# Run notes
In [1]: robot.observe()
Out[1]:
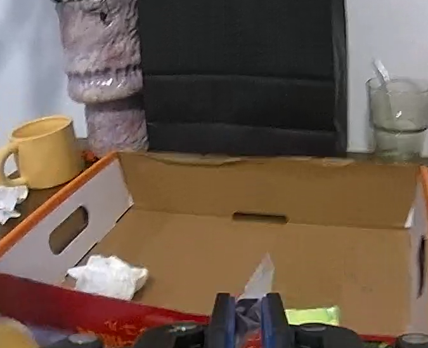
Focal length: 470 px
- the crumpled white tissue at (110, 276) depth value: 382 mm
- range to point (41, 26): 797 mm
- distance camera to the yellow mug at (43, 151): 614 mm
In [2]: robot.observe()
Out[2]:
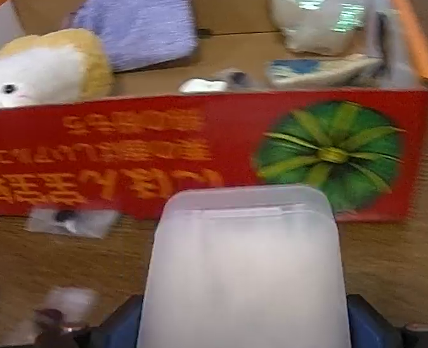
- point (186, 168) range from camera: 200 mm
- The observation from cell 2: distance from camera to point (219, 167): 196 mm
